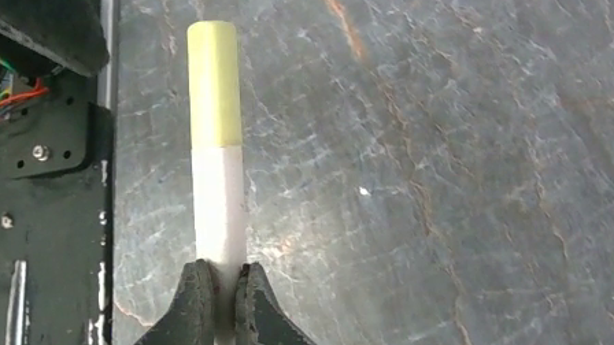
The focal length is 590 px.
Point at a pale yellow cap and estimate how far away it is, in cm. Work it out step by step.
Pixel: (211, 36)
Endpoints: (211, 21), (217, 146)
Apparent span = √((217 − 211)² + (146 − 21)²) = 125 px
Actual span ≈ 3.0 cm
Distance = focal length × actual span / apparent span = 590 × 3.0 / 125 = 14.2 cm
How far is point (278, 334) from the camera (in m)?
0.096
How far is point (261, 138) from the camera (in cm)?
35.4
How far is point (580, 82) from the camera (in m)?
0.292
